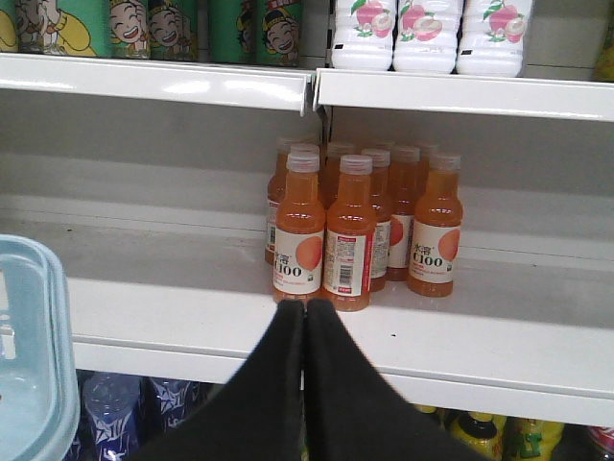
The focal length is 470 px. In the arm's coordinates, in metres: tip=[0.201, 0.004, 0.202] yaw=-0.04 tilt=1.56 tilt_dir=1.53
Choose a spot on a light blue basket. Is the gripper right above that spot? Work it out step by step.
Light blue basket: at (45, 423)
Where the gripper would land: below the picture
Gap right in the picture ≈ -0.138 m
Gap up in the picture ≈ 0.115 m
Picture right, in the arm's axes = (cos(yaw), sin(yaw)) = (cos(-0.04), sin(-0.04)) = (0.999, -0.040)
Picture up, in the arm's axes = (-sin(yaw), cos(yaw)) = (0.040, 0.999)
Move = gap right × picture right + gap up × picture up = -0.138 × (0.999, -0.040) + 0.115 × (0.040, 0.999) = (-0.133, 0.120) m
New position = tip + move = (0.201, 0.004) + (-0.133, 0.120) = (0.068, 0.124) m
Length of the move = √((-0.133)² + 0.120²) = 0.179 m
Lined up (within 0.02 m)? 0.179 ≥ 0.02, so no
